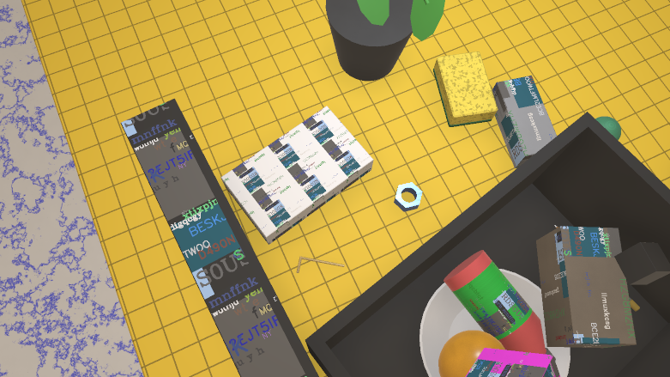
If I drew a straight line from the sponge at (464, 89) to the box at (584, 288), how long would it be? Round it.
31 cm

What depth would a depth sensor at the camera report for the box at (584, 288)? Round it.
59 cm

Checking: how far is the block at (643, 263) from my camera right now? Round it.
57 cm

